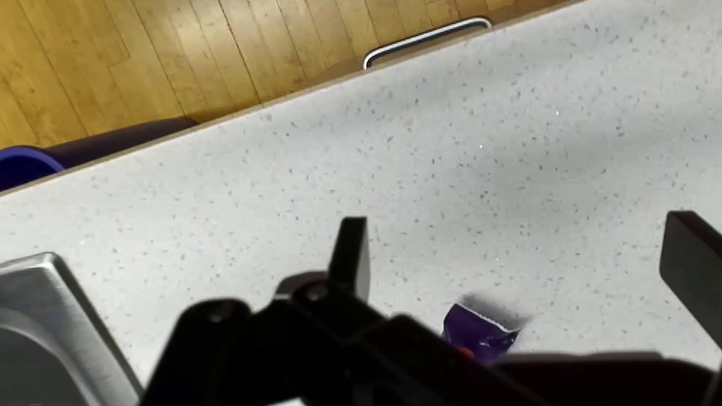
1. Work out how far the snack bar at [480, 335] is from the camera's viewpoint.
0.345 metres
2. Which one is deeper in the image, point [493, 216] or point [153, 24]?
point [153, 24]
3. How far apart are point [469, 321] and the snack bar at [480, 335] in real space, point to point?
0.011 metres
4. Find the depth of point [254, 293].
0.370 metres
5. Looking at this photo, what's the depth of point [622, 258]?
0.327 metres
